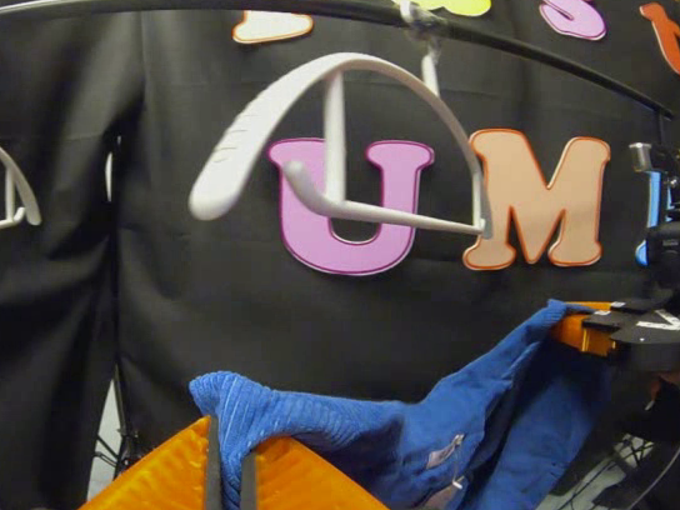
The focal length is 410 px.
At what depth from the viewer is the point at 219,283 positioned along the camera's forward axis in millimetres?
709

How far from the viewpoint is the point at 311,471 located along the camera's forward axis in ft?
0.338

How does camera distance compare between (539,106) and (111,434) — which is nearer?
(539,106)

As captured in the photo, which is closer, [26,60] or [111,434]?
[26,60]

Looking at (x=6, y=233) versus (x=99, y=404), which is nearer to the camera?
(x=6, y=233)

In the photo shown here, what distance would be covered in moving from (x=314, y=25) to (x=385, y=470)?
823mm

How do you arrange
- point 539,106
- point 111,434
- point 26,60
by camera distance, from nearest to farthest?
point 26,60 < point 539,106 < point 111,434

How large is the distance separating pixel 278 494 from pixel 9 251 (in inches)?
24.30

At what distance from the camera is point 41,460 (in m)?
0.488

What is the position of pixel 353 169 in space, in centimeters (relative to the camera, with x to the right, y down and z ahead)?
(2.7, -16.6, 68.1)

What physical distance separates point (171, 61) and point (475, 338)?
0.873 metres

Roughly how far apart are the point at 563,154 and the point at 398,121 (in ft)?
1.032

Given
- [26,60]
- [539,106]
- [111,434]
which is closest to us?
[26,60]

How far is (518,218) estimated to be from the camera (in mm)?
636

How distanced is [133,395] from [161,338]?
0.211 meters

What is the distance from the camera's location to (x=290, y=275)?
687mm

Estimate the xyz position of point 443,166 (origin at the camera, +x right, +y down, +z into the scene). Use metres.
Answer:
(0.183, -0.165, 0.658)

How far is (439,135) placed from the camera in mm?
655

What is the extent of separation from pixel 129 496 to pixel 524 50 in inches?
15.31

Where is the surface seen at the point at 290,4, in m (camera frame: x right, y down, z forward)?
(-0.019, -0.177, 0.204)

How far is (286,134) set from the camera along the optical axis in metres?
0.700

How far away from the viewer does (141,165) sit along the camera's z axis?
0.739 meters

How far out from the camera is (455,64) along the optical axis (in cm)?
65.0
